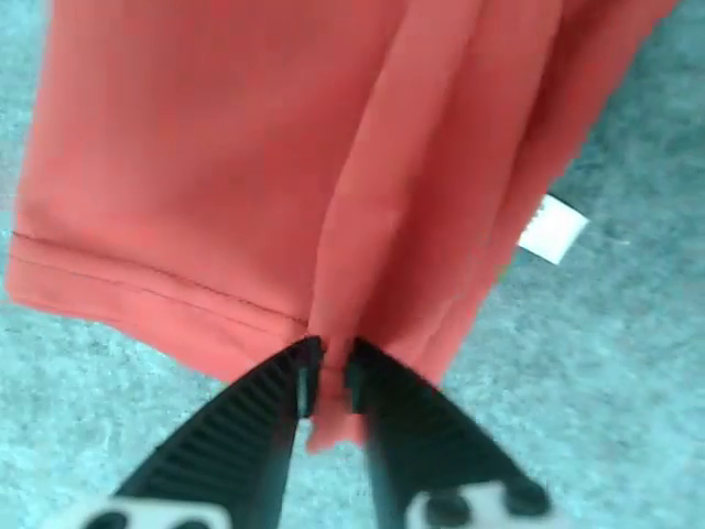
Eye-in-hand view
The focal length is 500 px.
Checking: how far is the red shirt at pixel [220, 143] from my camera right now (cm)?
Around 13.0 centimetres
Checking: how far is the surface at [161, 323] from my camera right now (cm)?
Around 14.7 centimetres
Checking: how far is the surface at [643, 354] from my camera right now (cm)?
Around 14.0 centimetres
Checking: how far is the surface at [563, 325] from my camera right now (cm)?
Around 14.0 centimetres
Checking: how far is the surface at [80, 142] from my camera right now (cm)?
Around 13.4 centimetres
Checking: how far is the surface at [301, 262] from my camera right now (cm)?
Around 13.7 centimetres
